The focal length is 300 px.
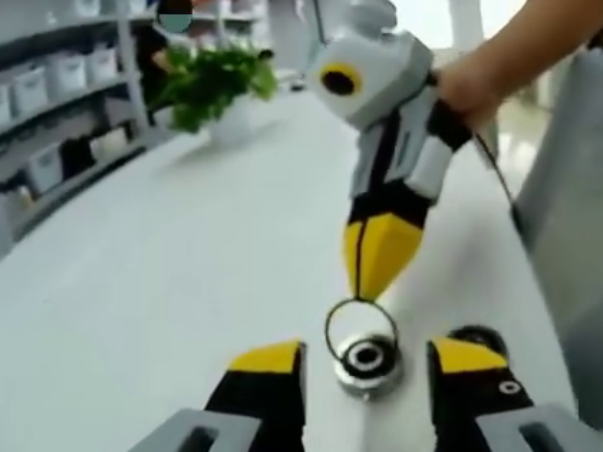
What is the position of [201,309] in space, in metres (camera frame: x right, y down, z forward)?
(-0.094, 0.077, 0.266)

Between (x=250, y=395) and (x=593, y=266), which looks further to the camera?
(x=593, y=266)

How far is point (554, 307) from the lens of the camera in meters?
0.17

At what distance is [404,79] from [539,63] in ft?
0.47

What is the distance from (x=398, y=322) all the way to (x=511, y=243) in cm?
13.5

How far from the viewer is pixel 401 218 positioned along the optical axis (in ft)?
0.51

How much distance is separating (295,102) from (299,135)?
0.69 meters

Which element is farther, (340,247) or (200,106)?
(200,106)

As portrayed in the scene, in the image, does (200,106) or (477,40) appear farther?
(477,40)

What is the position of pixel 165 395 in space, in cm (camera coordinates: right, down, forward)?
(-10.8, 12.7, 18.9)

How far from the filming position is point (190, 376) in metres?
0.20

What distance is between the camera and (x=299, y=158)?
568 mm

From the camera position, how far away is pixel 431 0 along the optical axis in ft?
11.63

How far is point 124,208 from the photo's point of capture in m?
0.58

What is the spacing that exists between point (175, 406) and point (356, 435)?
12.7cm

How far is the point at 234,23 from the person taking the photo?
3.29m

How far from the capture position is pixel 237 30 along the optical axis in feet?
11.09

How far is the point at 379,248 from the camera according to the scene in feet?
0.51

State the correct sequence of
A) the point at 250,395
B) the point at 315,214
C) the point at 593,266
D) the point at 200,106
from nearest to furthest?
the point at 250,395
the point at 593,266
the point at 315,214
the point at 200,106

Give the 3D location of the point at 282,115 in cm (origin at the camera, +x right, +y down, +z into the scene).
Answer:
(-8.0, -39.7, 106.3)

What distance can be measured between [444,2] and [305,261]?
5242 mm

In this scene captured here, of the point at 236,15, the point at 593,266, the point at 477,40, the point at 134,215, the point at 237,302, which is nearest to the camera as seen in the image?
the point at 593,266

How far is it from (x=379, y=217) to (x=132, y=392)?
23.3 cm
